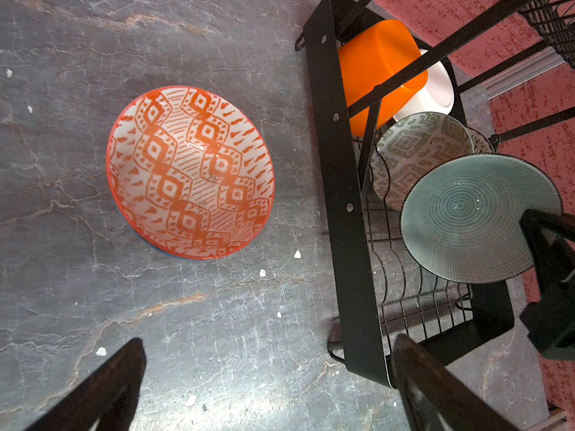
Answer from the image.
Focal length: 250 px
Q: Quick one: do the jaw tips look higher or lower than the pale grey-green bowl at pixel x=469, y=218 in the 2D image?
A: In the 2D image, the jaw tips appear lower than the pale grey-green bowl at pixel x=469, y=218.
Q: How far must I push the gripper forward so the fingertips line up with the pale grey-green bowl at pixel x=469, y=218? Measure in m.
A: That'd be 0.15 m.
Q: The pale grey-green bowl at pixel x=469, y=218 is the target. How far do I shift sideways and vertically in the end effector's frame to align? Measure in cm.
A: Move the gripper 20 cm right and 3 cm down.
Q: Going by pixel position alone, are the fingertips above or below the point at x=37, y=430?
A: In the picture, the fingertips are above the point at x=37, y=430.
